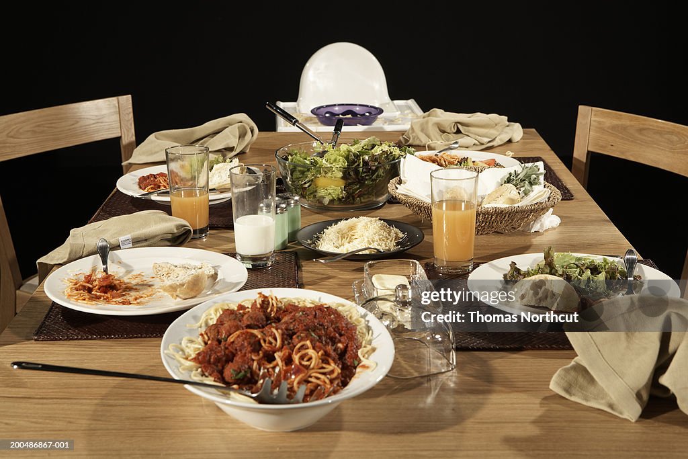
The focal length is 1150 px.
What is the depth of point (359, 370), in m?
1.318
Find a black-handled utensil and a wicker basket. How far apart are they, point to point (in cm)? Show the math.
Black-handled utensil: pixel (259, 395), depth ≈ 125.8 cm
Wicker basket: pixel (486, 214), depth ≈ 179.8 cm
Offset in the image plane ≈ 37.5 cm
Depth offset = 179.8 − 125.8 = 54.0 cm
Distance = √(offset in the image plane² + depth offset²) = √(37.5² + 54.0²) = 65.7 cm
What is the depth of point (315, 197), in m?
2.030
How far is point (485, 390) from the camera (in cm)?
137.5
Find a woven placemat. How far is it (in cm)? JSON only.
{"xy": [155, 322], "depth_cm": 154.4}
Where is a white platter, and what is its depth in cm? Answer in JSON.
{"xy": [529, 260], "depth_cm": 168.4}
